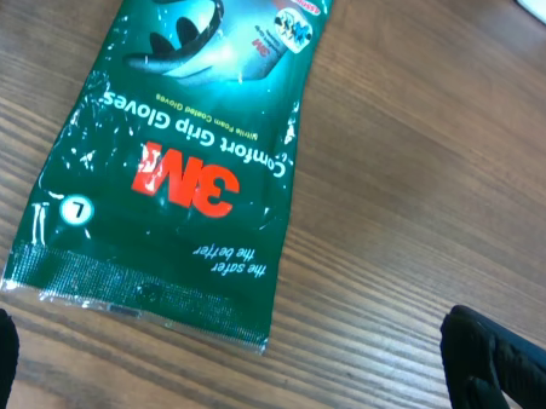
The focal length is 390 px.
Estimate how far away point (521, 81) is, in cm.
40.0
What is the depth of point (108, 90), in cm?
21.6
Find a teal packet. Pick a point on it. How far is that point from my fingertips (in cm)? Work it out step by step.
Where the fingertips would meet: pixel (233, 331), depth: about 9.5 cm
Teal packet: pixel (155, 222), depth: about 21.0 cm
Forward = object depth - fingertip depth = 21.0 - 9.5 = 11.5 cm
Right of the fingertips: about -4.3 cm
Down from the fingertips: about -1.8 cm
Distance = sqrt(forward^2 + right^2 + down^2) = sqrt(11.5^2 + (-4.3)^2 + (-1.8)^2) = 12.4 cm
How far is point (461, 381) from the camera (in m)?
0.082
